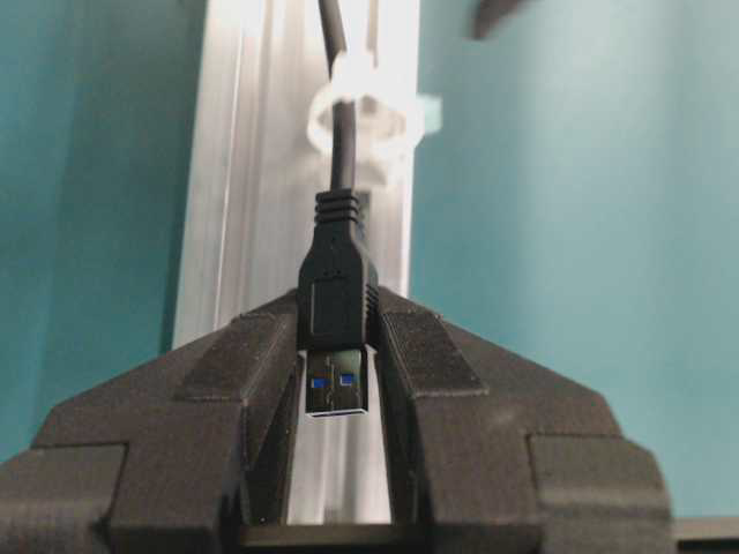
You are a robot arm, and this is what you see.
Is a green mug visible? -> Nope.
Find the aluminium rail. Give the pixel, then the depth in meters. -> [249, 174], 0.205 meters
